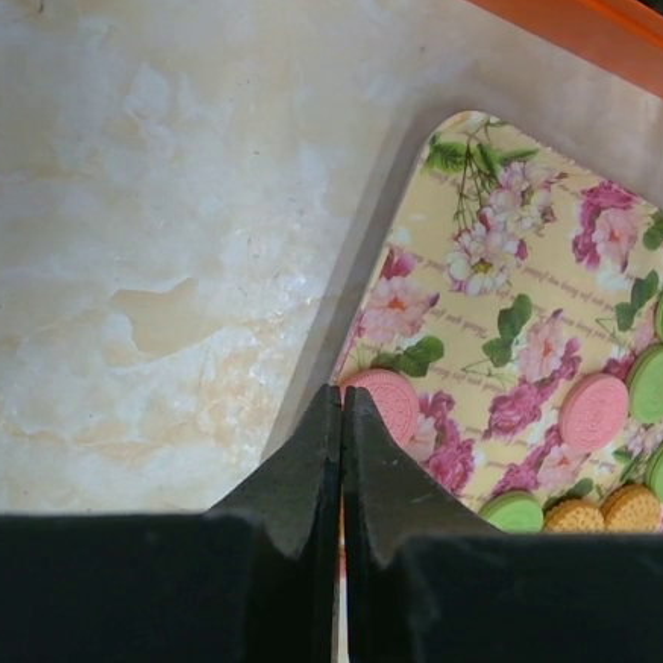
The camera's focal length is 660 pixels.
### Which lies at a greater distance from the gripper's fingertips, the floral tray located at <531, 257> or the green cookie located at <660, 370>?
The green cookie

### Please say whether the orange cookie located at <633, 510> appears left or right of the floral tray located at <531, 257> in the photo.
Right

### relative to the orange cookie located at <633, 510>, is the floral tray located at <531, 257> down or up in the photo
Up

